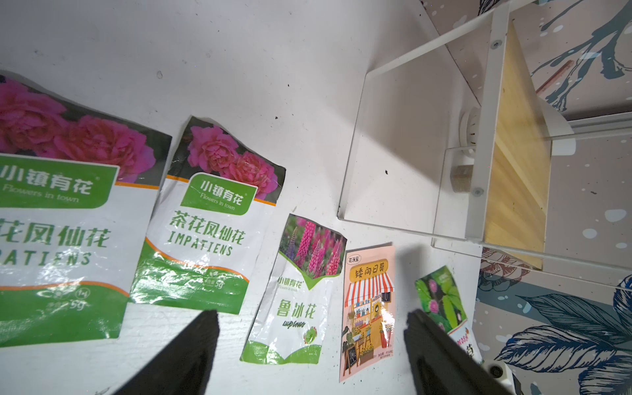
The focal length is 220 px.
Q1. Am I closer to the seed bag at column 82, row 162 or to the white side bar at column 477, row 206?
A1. white side bar

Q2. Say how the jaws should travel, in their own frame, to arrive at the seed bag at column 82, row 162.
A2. left: 15.5 cm, up: 3.8 cm, forward: 8.0 cm

